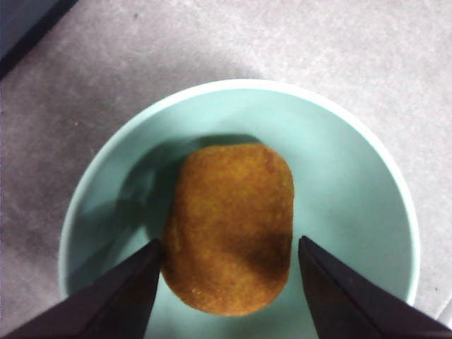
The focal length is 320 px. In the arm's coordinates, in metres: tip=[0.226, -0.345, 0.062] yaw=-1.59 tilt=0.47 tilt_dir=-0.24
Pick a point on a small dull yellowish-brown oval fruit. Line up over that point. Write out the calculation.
Small dull yellowish-brown oval fruit: pixel (229, 229)
Spot straight below the gripper: (233, 247)
Error right in the image ~ -0.002 m
Error up in the image ~ 0.008 m
Image right, in the arm's axes = (cos(yaw), sin(yaw)) = (cos(-1.59), sin(-1.59)) = (-0.019, -1.000)
Image up, in the arm's axes = (-sin(yaw), cos(yaw)) = (1.000, -0.019)
Move = error right * image right + error up * image up = -0.002 * (-0.019, -1.000) + 0.008 * (1.000, -0.019) = (0.008, 0.002) m
Goal = tip + move = (0.226, -0.345) + (0.008, 0.002) = (0.234, -0.343) m
Length of the move = sqrt(0.008**2 + 0.002**2) = 0.008 m
Lined up to begin with (within 0.02 m)? 0.008 < 0.02, so yes
